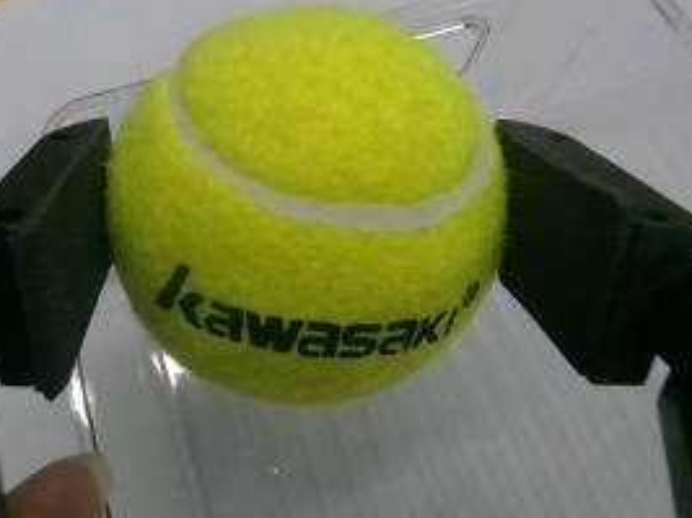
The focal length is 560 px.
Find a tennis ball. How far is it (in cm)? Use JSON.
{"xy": [307, 172], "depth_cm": 8.2}
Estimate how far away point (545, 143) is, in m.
0.098
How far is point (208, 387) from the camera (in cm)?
17.9
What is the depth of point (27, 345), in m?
0.079
